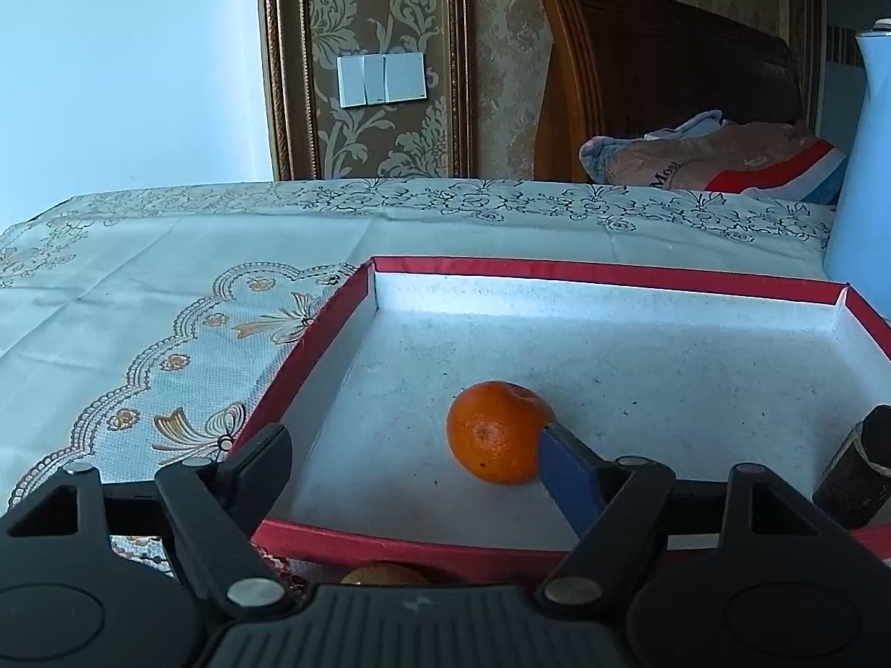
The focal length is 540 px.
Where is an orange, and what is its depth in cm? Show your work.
Location: (494, 431)
Endpoints: (481, 479), (511, 384)
Apparent size = √((511 - 481)² + (479 - 384)²) = 100 px
True size ≈ 3.8 cm
Depth = focal length × true size / apparent size = 540 × 3.8 / 100 = 20.5 cm
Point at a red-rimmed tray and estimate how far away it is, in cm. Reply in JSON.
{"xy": [306, 357], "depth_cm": 24.5}
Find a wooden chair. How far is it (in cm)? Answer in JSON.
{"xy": [653, 61], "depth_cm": 125.3}
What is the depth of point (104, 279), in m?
0.401
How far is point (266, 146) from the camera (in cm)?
84.5
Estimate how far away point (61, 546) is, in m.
0.060
